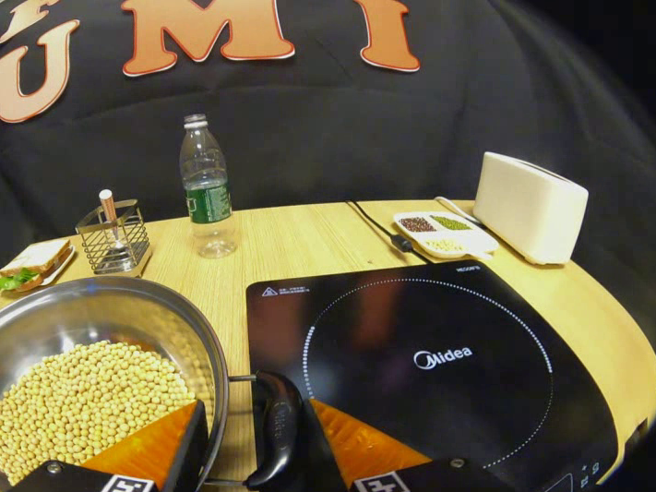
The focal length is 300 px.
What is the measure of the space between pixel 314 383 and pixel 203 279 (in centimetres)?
25.0

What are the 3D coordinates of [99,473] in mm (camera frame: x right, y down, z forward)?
(-63, 77, 40)

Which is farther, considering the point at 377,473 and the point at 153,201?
the point at 153,201

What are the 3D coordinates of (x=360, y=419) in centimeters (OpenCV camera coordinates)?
(2.6, 11.4, 14.6)

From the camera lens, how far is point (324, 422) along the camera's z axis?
10.7 centimetres

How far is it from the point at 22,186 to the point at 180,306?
713 millimetres

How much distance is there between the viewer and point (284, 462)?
89 mm

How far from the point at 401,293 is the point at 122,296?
253 millimetres

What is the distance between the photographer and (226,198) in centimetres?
39.1

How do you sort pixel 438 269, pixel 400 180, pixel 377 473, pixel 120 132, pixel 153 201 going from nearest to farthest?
pixel 377 473 → pixel 438 269 → pixel 120 132 → pixel 153 201 → pixel 400 180

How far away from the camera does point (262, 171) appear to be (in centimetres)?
64.0

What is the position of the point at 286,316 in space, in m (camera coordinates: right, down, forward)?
(-0.033, 0.065, 0.231)

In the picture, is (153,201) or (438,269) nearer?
(438,269)

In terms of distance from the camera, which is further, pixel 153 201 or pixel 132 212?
pixel 153 201

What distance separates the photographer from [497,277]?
12.13 inches

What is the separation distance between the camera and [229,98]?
0.536 meters

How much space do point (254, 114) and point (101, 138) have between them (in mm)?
347

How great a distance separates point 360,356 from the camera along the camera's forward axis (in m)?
0.196

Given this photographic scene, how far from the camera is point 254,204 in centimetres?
67.2

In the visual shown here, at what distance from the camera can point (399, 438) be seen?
132 millimetres

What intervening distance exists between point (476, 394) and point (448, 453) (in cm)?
5.5

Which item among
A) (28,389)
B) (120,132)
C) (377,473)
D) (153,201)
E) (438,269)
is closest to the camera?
(377,473)

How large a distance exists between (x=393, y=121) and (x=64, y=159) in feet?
2.618
